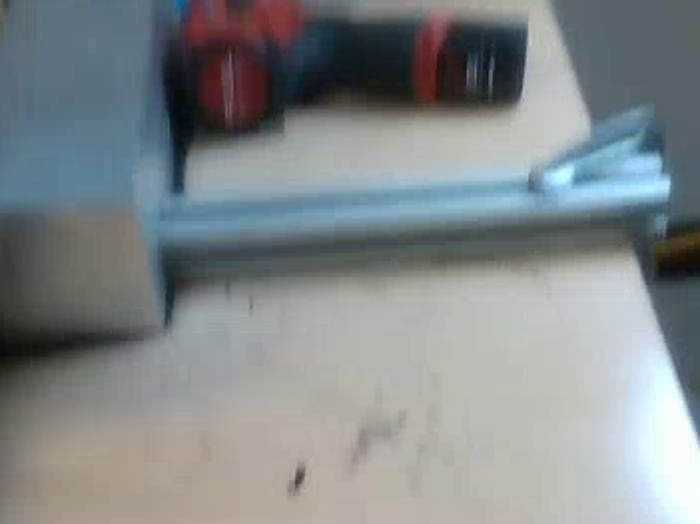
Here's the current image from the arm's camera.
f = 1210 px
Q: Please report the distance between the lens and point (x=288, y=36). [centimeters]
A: 68.5
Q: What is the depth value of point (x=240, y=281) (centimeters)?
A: 57.9
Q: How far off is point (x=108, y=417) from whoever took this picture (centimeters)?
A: 51.6
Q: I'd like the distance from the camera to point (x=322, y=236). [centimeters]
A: 56.9
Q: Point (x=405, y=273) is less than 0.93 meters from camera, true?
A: Yes.
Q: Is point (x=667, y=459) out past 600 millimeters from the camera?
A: No.
